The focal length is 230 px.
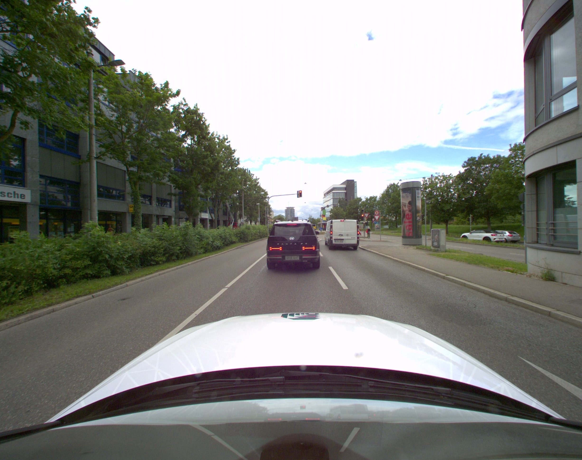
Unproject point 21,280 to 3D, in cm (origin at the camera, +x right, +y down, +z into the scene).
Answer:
(-560, 103, 498)

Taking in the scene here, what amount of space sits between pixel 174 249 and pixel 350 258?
793 centimetres

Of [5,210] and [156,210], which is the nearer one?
[5,210]

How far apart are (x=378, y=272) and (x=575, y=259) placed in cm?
432

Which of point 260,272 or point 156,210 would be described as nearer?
point 260,272

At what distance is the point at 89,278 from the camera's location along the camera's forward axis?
6762 millimetres

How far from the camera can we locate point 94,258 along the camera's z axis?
267 inches

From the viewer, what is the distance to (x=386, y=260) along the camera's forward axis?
397 inches

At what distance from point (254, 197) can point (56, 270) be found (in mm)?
43538

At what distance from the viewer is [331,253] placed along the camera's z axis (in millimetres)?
12732

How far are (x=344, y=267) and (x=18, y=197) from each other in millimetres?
17644

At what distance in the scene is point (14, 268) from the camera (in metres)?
4.94

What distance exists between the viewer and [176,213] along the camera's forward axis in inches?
1378

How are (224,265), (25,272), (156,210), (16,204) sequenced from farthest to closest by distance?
(156,210), (16,204), (224,265), (25,272)

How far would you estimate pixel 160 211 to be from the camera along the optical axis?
86.6 ft

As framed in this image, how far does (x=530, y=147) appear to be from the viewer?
6.18 metres

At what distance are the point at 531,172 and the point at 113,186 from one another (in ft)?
83.9

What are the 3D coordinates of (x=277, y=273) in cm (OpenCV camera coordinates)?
(-43, 138, 753)

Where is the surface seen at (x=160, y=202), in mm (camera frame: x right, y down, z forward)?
(-14741, -3147, 26575)

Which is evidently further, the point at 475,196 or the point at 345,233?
the point at 475,196

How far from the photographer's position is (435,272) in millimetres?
6979

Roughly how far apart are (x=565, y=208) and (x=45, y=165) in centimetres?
2440

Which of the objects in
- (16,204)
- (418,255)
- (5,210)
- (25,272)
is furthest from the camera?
(5,210)
